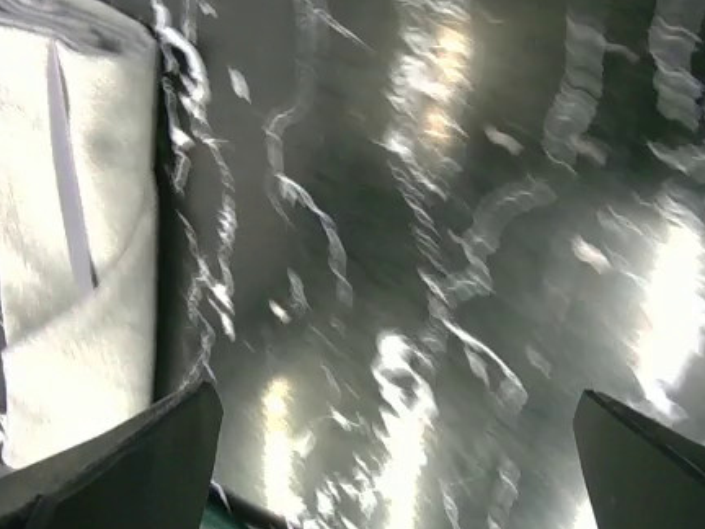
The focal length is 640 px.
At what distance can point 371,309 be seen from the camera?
26.2 cm

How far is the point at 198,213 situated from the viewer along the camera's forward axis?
284 mm

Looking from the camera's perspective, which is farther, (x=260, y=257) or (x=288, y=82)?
(x=260, y=257)

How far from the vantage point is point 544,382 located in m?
0.237

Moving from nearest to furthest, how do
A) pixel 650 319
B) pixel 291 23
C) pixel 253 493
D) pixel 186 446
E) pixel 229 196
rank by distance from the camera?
pixel 186 446
pixel 650 319
pixel 291 23
pixel 229 196
pixel 253 493

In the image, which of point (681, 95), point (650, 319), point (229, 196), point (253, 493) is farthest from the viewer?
point (253, 493)

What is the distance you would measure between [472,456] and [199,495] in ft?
0.521

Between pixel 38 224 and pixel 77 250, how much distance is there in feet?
0.088

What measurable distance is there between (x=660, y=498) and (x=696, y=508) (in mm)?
13

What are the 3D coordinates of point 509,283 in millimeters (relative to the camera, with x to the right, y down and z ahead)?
(57, 7, 229)

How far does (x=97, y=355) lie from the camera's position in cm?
31.2

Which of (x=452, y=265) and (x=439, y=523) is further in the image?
(x=439, y=523)

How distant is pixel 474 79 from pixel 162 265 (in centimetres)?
17.3

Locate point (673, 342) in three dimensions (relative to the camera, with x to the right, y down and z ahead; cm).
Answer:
(10.9, 2.6, 20.8)

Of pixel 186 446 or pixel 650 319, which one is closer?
pixel 186 446

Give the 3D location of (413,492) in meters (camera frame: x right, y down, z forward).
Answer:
(0.029, 0.107, 0.291)

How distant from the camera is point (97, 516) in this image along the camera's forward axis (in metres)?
0.092

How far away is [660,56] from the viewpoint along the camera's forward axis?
181mm

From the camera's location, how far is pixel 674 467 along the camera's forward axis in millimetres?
90

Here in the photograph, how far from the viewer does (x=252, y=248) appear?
27.9 cm

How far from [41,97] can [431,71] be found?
156 millimetres

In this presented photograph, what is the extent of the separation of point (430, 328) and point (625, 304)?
7.6 cm

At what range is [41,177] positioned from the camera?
290mm
